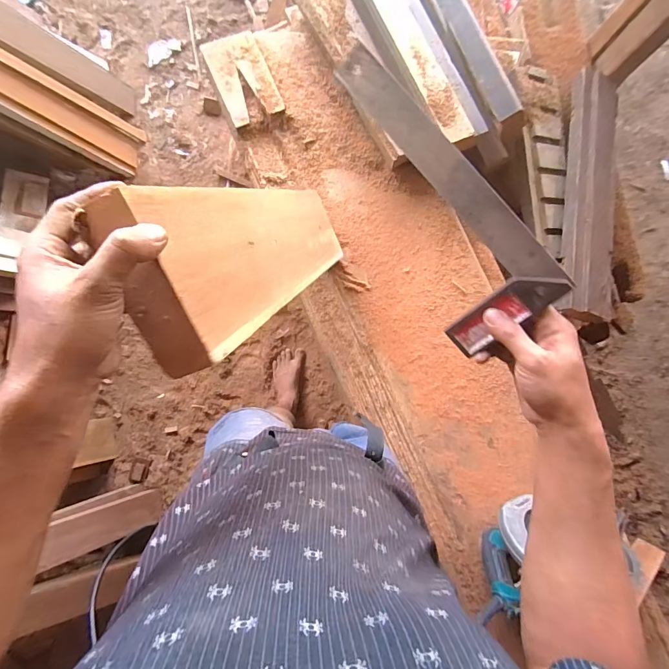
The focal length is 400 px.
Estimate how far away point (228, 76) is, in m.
0.855
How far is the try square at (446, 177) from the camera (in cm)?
39.0
